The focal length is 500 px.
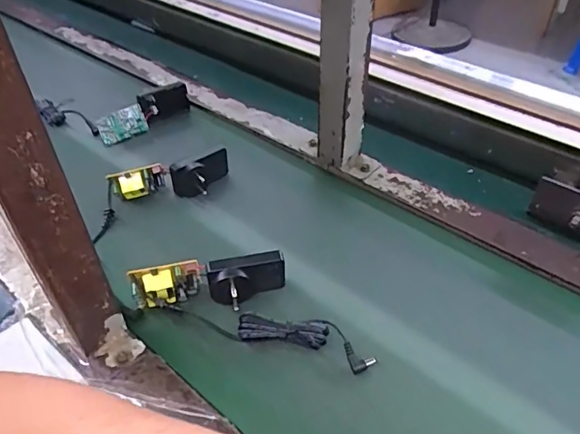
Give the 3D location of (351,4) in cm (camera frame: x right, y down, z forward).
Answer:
(5.8, -20.1, 46.9)

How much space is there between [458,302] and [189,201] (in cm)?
31.4

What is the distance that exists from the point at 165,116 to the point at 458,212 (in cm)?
44.8

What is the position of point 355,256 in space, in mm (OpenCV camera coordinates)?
(68, 41, 512)

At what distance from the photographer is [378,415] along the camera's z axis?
40.0cm

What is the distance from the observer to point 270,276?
0.46 meters

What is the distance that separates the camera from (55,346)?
430 mm

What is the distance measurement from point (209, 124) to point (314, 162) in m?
0.17

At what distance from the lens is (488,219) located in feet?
1.77

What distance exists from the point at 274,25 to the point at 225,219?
1.425ft

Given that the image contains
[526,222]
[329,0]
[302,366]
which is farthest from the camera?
[526,222]

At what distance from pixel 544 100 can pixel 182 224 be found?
472mm

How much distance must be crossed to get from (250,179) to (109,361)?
0.27m

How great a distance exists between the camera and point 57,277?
0.36 meters

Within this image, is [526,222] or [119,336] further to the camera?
[526,222]

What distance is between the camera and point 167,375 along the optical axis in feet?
1.32

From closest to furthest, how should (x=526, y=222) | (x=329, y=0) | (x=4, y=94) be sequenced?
1. (x=4, y=94)
2. (x=329, y=0)
3. (x=526, y=222)

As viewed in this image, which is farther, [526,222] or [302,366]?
[526,222]

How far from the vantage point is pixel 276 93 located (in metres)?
0.84

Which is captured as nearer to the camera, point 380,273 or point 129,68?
point 380,273

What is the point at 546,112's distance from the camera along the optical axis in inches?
23.32

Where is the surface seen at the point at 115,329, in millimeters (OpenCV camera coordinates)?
(-149, 96, 423)

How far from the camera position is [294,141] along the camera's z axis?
65.7 cm
